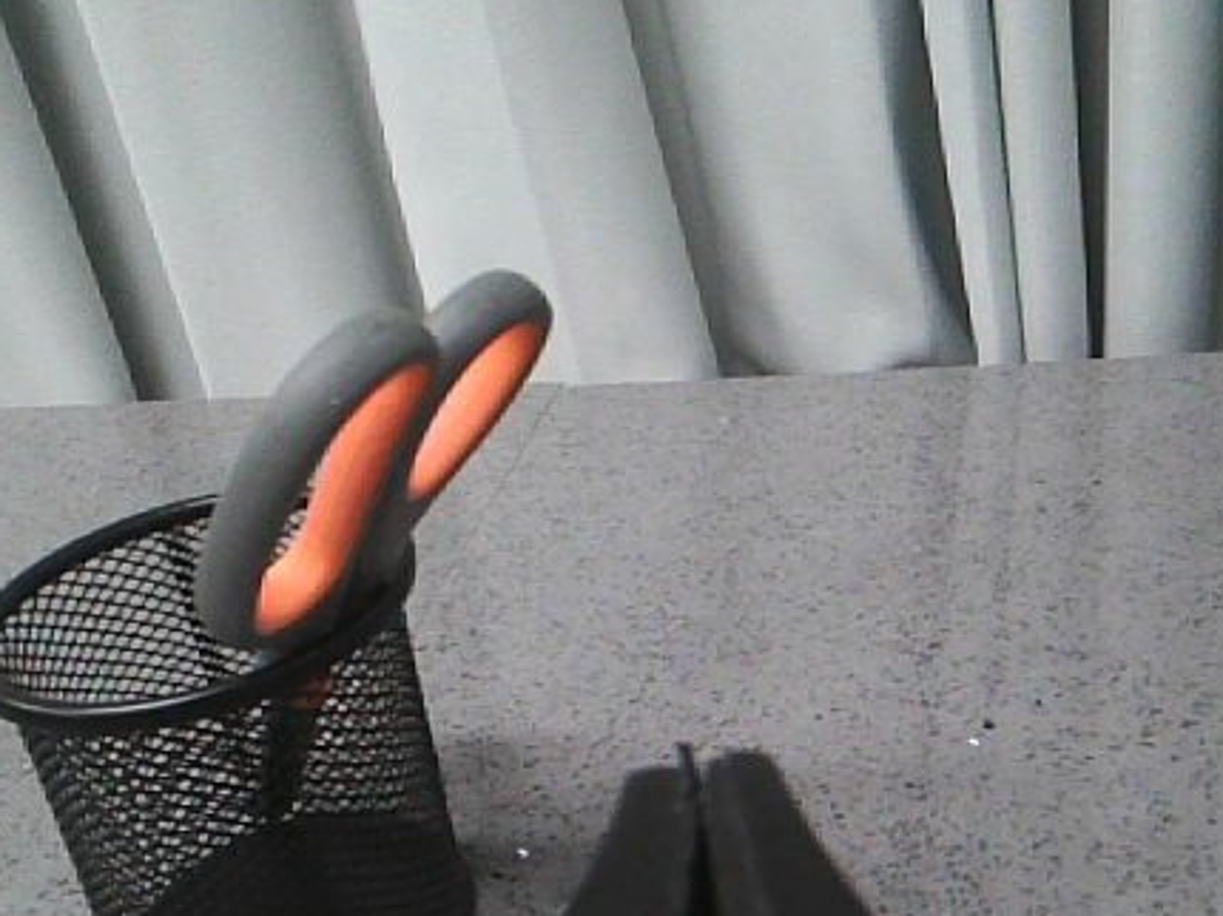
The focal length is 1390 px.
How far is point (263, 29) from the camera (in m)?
0.59
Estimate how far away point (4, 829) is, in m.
0.38
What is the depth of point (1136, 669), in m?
0.39
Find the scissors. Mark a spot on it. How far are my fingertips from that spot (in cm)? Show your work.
Where the fingertips would meet: pixel (712, 866), depth ≈ 11.7 cm
Scissors: pixel (399, 391), depth ≈ 21.3 cm
Ahead = object depth - fingertip depth = 21.3 - 11.7 = 9.6 cm
Right of the fingertips ≈ -4.7 cm
Down from the fingertips ≈ -4.7 cm
Straight-line distance = sqrt(ahead^2 + right^2 + down^2) = sqrt(9.6^2 + (-4.7)^2 + (-4.7)^2) = 11.7 cm
